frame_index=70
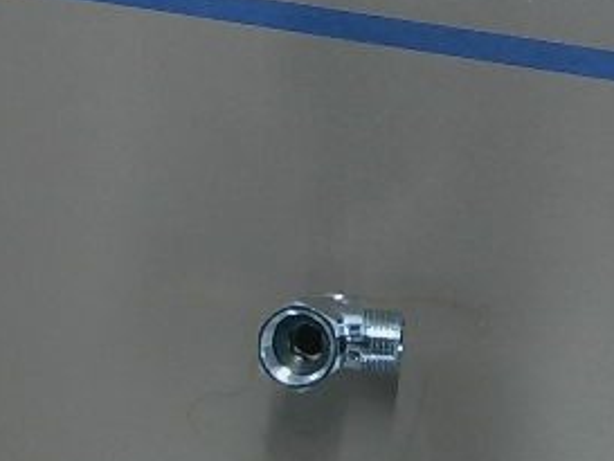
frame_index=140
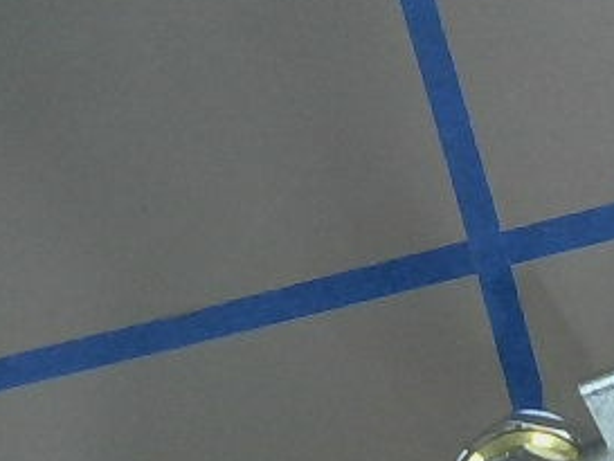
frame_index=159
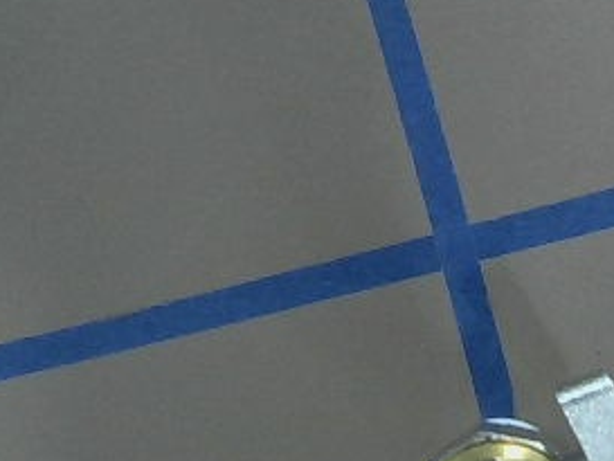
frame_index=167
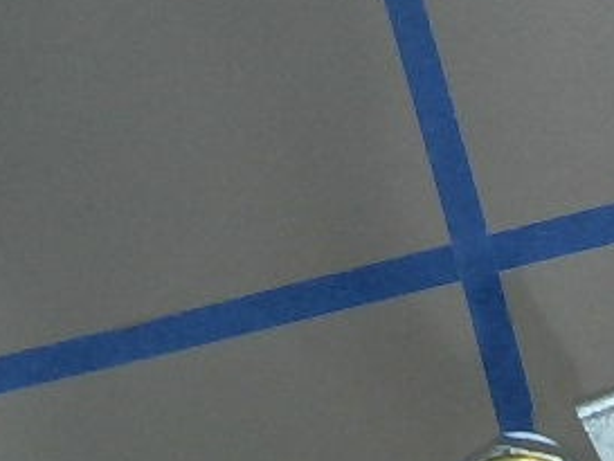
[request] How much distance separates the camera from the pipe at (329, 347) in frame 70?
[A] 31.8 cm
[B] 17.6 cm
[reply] [A]
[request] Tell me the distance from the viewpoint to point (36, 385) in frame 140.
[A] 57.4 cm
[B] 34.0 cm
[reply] [B]
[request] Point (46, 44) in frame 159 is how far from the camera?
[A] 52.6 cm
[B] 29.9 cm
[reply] [B]
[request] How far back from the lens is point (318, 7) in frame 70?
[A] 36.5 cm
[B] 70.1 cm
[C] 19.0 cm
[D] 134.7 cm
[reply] [A]
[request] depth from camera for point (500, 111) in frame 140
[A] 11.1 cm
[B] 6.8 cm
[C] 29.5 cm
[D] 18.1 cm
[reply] [C]
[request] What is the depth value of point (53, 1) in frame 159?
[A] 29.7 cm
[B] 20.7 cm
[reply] [A]
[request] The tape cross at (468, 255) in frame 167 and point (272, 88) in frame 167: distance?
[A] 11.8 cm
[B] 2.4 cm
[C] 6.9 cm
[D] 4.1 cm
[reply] [C]
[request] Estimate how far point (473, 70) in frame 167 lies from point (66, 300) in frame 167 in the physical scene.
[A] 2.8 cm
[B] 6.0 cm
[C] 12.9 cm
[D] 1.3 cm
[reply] [C]
